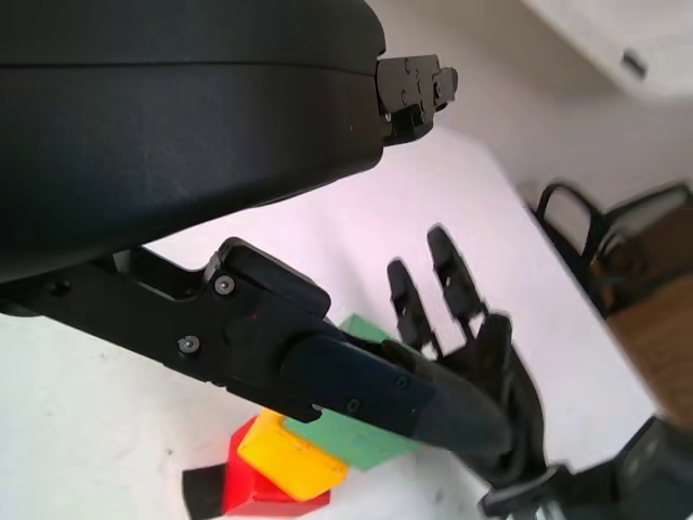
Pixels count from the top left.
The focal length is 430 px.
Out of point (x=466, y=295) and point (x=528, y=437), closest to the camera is point (x=528, y=437).
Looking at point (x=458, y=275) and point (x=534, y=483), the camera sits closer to point (x=534, y=483).
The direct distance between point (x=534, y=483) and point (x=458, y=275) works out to 15.6 centimeters.
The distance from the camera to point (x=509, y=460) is 28.4 centimeters.
